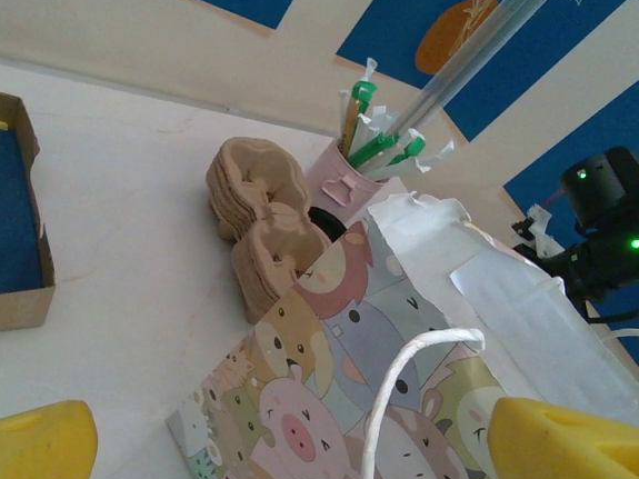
To be level with the patterned paper bag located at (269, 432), the gripper must still advance 11.3 centimetres.
With respect to the fingers, the patterned paper bag is located on the left.
